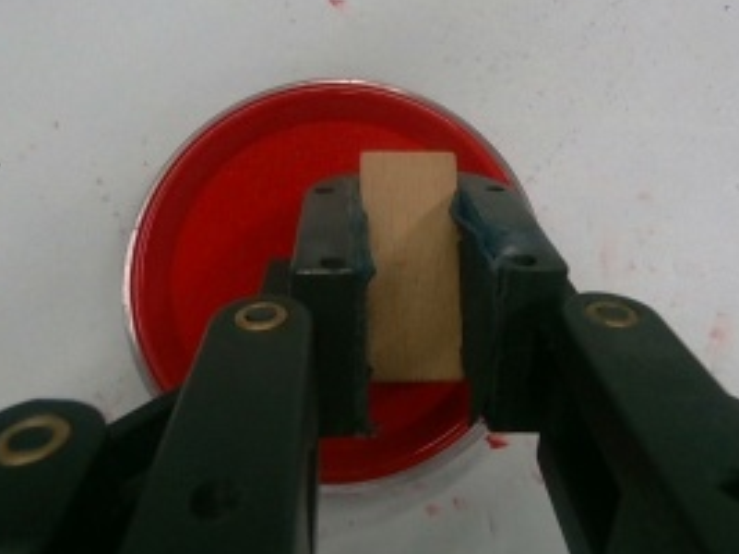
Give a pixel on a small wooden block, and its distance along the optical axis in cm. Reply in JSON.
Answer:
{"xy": [411, 267], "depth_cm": 10.1}

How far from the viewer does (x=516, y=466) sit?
4.73 inches

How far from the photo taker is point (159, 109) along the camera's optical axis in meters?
0.135

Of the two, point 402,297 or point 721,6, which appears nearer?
point 402,297

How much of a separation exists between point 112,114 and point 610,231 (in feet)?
0.372

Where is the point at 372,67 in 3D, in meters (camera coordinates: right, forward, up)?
(0.001, 0.135, 0.047)

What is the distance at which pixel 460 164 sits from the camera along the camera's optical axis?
0.118m

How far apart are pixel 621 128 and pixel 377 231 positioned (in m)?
0.067

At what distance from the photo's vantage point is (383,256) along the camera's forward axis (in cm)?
10.1

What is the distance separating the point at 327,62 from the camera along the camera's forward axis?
0.446 feet

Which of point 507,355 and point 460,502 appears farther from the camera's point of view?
point 460,502

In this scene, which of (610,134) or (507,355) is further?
(610,134)

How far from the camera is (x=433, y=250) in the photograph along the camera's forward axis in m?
0.101

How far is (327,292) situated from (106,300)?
6.9cm

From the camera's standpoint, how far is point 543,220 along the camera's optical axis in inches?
5.06

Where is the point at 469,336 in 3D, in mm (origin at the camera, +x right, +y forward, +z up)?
(16, 96, -9)

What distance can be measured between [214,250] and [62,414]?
2.24 inches

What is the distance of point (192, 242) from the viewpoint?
118 mm
